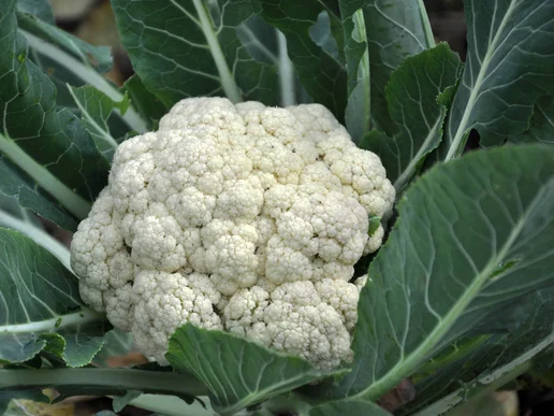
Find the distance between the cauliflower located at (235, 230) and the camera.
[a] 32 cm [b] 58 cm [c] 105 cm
b

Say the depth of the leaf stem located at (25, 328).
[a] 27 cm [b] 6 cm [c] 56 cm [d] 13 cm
c

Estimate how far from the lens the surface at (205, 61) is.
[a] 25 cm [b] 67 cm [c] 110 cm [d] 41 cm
b

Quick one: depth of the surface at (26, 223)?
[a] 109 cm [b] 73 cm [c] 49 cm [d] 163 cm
b

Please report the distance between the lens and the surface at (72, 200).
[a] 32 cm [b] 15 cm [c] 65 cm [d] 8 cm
c

